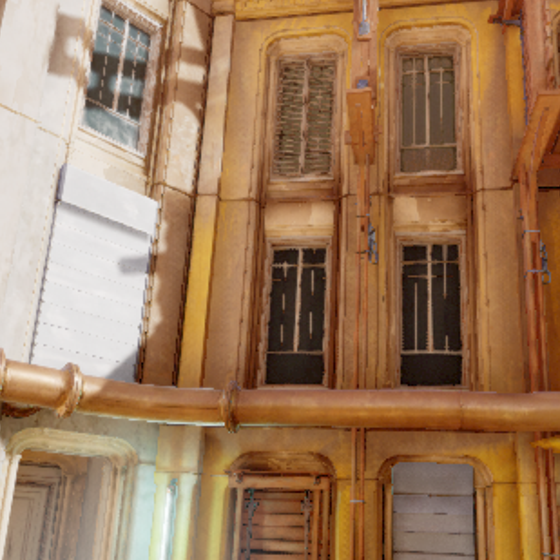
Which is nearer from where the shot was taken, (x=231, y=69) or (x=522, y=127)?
(x=522, y=127)

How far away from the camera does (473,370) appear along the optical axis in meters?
8.70

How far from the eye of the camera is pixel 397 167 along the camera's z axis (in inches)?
418

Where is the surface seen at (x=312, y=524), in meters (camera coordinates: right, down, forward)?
(0.49, 3.67, 8.18)

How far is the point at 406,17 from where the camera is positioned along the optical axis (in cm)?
1151

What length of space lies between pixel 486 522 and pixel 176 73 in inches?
363

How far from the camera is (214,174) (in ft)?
35.1

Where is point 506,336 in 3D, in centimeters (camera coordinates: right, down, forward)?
(349, 89, 870)

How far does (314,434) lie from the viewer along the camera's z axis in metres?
8.57

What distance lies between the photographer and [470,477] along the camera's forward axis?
8.02 m

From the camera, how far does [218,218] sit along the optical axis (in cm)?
1055

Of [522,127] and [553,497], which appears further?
[522,127]

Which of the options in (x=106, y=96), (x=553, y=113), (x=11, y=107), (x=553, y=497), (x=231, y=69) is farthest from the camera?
(x=231, y=69)

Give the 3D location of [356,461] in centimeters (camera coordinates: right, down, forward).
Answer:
(113, 269, 819)

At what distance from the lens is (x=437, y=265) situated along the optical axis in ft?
32.4

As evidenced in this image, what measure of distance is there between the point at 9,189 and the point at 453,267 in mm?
6829

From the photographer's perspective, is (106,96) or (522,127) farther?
(106,96)

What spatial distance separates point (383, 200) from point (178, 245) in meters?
3.55

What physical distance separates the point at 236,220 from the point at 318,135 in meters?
2.38

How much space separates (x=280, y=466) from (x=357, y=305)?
9.18ft

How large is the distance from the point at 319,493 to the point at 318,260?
4.08 m

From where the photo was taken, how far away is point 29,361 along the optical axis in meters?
8.00

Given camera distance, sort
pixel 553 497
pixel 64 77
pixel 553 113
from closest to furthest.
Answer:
pixel 553 497, pixel 553 113, pixel 64 77
